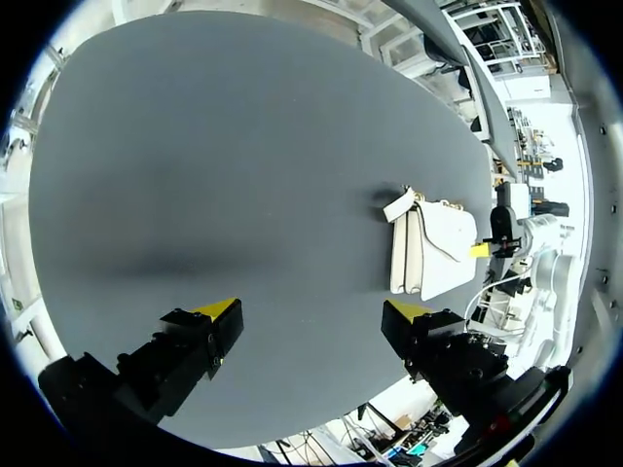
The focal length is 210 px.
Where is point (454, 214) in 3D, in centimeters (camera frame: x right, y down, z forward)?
(23.3, -2.8, 27.8)

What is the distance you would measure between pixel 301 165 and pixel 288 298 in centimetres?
14.7

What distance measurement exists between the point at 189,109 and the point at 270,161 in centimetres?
10.5

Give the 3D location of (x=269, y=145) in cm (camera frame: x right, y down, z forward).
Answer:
(-4.3, -8.8, 19.6)

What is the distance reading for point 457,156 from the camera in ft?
1.29

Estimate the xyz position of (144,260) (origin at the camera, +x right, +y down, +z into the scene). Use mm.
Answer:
(-161, 28, 150)

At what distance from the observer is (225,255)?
0.19 metres

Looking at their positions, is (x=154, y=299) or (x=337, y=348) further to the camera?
(x=337, y=348)

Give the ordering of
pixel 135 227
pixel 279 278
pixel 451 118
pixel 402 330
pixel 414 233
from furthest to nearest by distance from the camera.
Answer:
pixel 451 118, pixel 414 233, pixel 279 278, pixel 135 227, pixel 402 330

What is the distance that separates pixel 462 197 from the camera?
414 millimetres

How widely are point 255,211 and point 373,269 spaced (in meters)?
0.18

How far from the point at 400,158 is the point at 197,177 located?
281mm

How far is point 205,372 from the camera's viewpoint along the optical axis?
62 mm

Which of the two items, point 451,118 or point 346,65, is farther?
point 451,118

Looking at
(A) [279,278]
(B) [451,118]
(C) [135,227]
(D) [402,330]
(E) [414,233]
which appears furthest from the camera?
(B) [451,118]

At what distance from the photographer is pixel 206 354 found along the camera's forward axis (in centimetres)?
6.6

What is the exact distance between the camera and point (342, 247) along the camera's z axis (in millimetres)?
250

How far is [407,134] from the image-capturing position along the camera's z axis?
29.2cm

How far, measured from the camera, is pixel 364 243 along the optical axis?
26.6 centimetres

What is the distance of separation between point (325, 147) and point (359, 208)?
0.09 meters

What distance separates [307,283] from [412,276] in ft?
0.47

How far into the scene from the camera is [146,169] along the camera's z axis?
0.466ft

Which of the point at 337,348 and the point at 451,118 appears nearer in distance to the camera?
the point at 337,348
